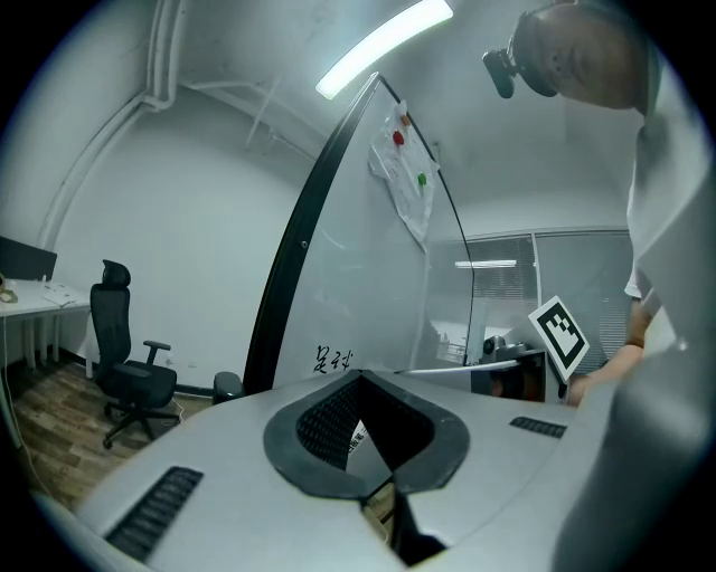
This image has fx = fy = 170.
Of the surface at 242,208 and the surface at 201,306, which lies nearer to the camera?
The surface at 201,306
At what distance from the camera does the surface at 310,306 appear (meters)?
0.14m
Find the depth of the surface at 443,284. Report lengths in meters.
0.44m
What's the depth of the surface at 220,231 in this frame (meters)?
1.36m
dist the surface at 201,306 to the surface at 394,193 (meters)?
1.81m
